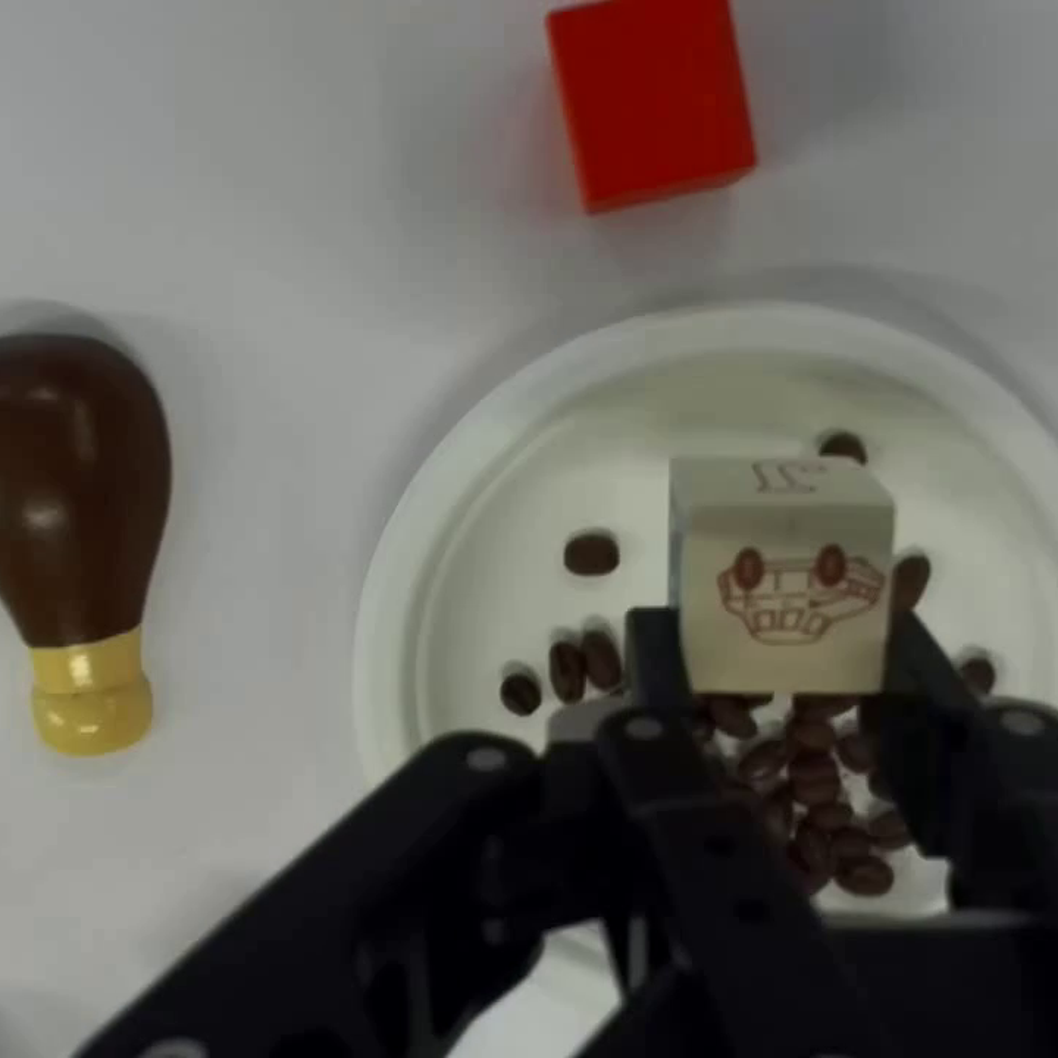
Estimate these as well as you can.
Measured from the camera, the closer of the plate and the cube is the cube.
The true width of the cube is 32 millimeters.
